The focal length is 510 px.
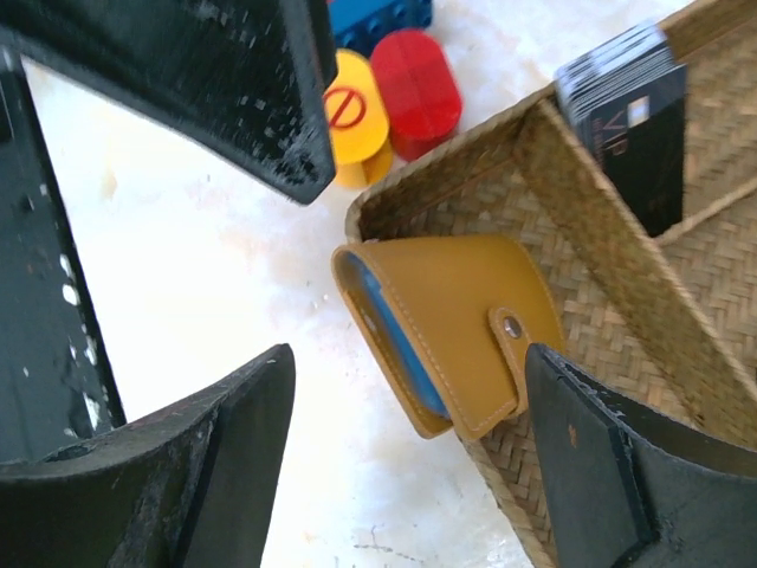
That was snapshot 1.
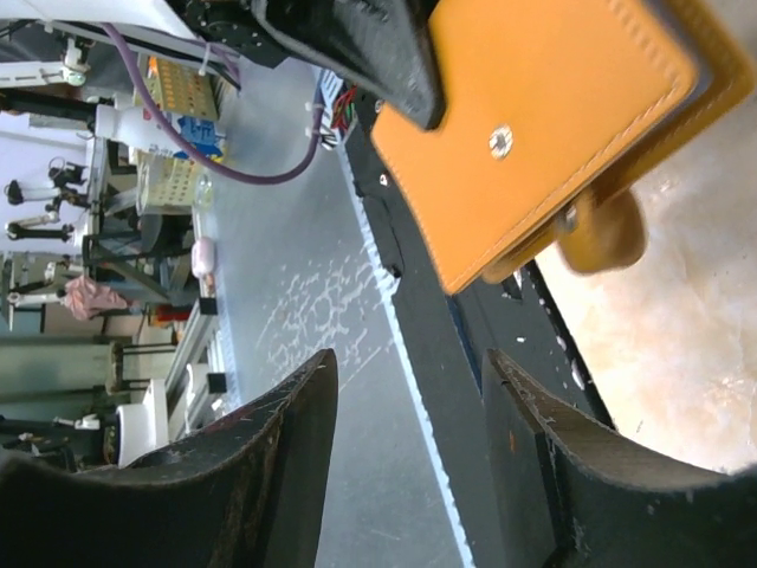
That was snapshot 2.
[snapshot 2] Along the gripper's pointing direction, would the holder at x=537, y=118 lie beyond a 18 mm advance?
Yes
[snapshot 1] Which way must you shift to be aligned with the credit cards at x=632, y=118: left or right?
The answer is right.
